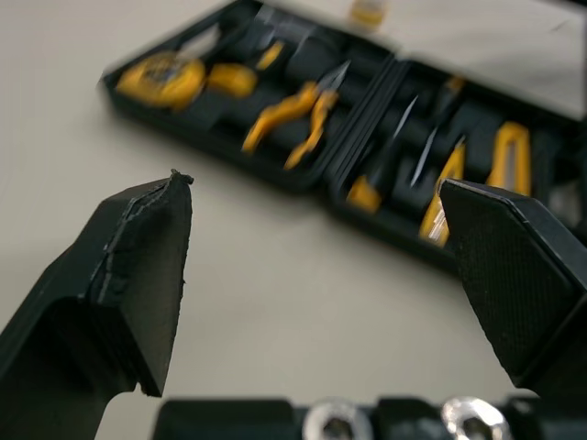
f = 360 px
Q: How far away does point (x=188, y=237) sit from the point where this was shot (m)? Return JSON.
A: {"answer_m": 0.094}
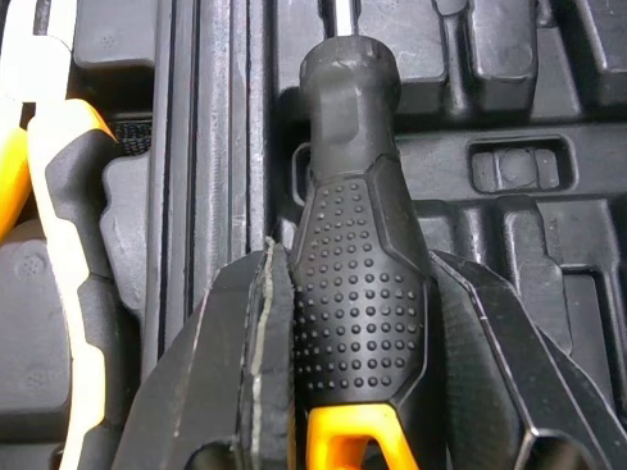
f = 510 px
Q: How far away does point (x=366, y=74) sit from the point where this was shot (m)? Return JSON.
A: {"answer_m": 0.096}
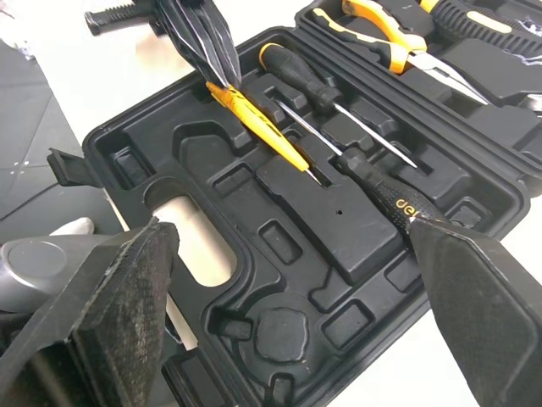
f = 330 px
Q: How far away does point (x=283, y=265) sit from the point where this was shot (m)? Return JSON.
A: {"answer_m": 0.196}
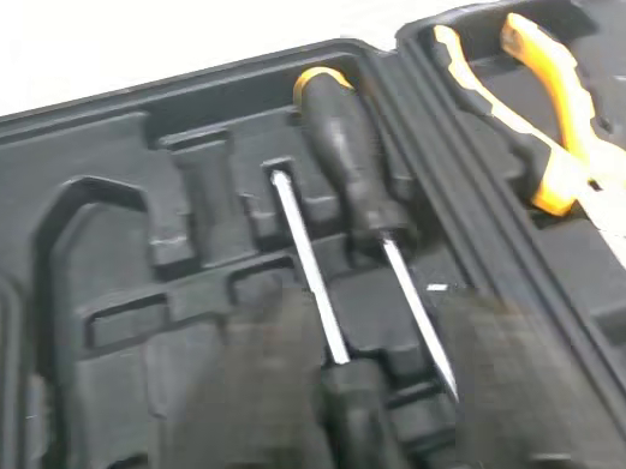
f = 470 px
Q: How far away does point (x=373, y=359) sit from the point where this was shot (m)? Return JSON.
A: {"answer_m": 0.138}
